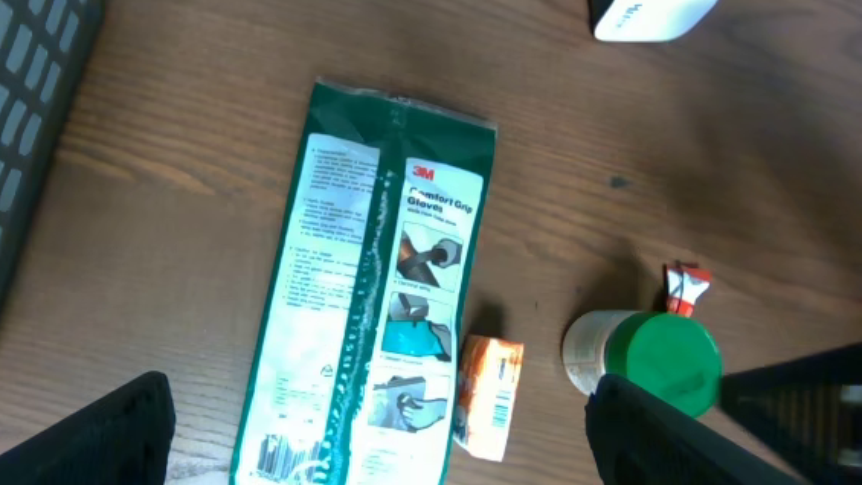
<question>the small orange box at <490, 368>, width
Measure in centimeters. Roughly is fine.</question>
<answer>approx. 3 centimeters</answer>
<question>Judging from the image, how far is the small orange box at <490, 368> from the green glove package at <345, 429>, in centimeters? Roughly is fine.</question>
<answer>approx. 10 centimeters</answer>
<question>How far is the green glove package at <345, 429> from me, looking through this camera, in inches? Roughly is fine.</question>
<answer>approx. 12 inches</answer>
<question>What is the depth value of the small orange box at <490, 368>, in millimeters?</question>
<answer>approx. 321 millimeters</answer>
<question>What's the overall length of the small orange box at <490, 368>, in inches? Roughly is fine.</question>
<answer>approx. 3 inches</answer>
